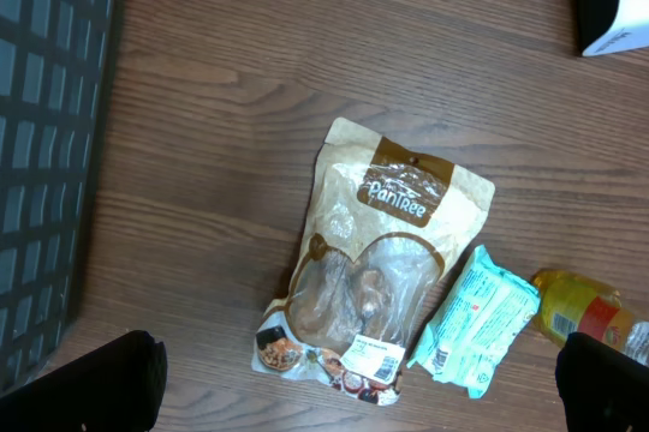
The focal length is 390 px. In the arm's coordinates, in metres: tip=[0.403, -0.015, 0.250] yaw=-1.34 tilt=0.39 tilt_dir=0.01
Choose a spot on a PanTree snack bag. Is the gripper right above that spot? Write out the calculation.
PanTree snack bag: at (400, 204)
Going straight down, the gripper lands at: (322, 236)
Error right in the image: about 0.066 m
Error up in the image: about 0.026 m
Image right, in the arm's axes = (cos(yaw), sin(yaw)) = (cos(-1.34), sin(-1.34)) = (0.229, -0.973)
Image up, in the arm's axes = (-sin(yaw), cos(yaw)) = (0.973, 0.229)
Move = error right * image right + error up * image up = 0.066 * (0.229, -0.973) + 0.026 * (0.973, 0.229) = (0.040, -0.058) m
New position = tip + move = (0.403, -0.015) + (0.040, -0.058) = (0.443, -0.073) m
Length of the move = sqrt(0.040^2 + (-0.058)^2) = 0.070 m
Lined up (within 0.02 m)? 0.070 >= 0.02, so no
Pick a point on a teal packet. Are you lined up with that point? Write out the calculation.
Teal packet: at (492, 304)
Going straight down, the gripper lands at: (322, 236)
Error right in the image: about 0.145 m
Error up in the image: about -0.059 m
Image right, in the arm's axes = (cos(yaw), sin(yaw)) = (cos(-1.34), sin(-1.34)) = (0.229, -0.973)
Image up, in the arm's axes = (-sin(yaw), cos(yaw)) = (0.973, 0.229)
Move = error right * image right + error up * image up = 0.145 * (0.229, -0.973) + (-0.059) * (0.973, 0.229) = (-0.024, -0.155) m
New position = tip + move = (0.403, -0.015) + (-0.024, -0.155) = (0.379, -0.170) m
Length of the move = sqrt((-0.024)^2 + (-0.155)^2) = 0.157 m
Lined up (within 0.02 m)? 0.157 >= 0.02, so no
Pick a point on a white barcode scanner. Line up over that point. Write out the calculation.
White barcode scanner: at (623, 24)
Going straight down, the gripper lands at: (322, 236)
Error right in the image: about 0.226 m
Error up in the image: about 0.166 m
Image right, in the arm's axes = (cos(yaw), sin(yaw)) = (cos(-1.34), sin(-1.34)) = (0.229, -0.973)
Image up, in the arm's axes = (-sin(yaw), cos(yaw)) = (0.973, 0.229)
Move = error right * image right + error up * image up = 0.226 * (0.229, -0.973) + 0.166 * (0.973, 0.229) = (0.213, -0.182) m
New position = tip + move = (0.403, -0.015) + (0.213, -0.182) = (0.616, -0.197) m
Length of the move = sqrt(0.213^2 + (-0.182)^2) = 0.280 m
Lined up to begin with (within 0.02 m)? 0.280 >= 0.02, so no
